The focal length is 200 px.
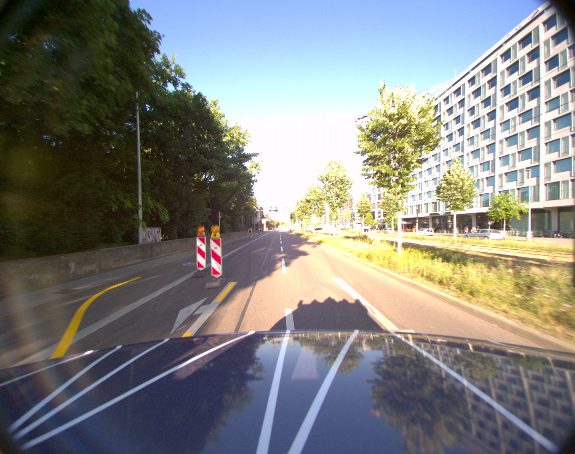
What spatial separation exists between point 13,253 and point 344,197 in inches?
694

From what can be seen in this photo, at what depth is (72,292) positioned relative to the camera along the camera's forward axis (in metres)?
5.24

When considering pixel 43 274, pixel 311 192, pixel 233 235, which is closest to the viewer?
pixel 43 274

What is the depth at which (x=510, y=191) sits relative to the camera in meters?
32.1

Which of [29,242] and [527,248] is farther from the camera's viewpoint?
[527,248]

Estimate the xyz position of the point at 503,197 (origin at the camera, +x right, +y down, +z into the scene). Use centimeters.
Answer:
(2844, -415, 2679)

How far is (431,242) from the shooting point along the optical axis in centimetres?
1686

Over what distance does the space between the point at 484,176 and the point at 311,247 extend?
133 feet

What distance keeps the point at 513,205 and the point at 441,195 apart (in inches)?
681

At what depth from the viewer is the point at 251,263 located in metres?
9.36

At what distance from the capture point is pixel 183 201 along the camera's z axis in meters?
12.9

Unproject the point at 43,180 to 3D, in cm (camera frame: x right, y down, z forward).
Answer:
(-801, -160, 660)

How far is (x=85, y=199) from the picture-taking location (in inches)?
280

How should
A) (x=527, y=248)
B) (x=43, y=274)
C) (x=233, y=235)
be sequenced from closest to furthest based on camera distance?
(x=43, y=274)
(x=527, y=248)
(x=233, y=235)

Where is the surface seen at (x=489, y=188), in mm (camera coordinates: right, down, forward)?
(35002, -7116, 35199)

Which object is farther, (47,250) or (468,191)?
(468,191)

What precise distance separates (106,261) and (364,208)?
3706cm

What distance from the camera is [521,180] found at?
1200 inches

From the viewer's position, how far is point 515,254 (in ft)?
33.1

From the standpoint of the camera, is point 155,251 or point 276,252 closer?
point 155,251

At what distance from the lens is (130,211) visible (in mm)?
9894

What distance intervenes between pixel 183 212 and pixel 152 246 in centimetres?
436

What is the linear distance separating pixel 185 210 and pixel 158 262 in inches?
169
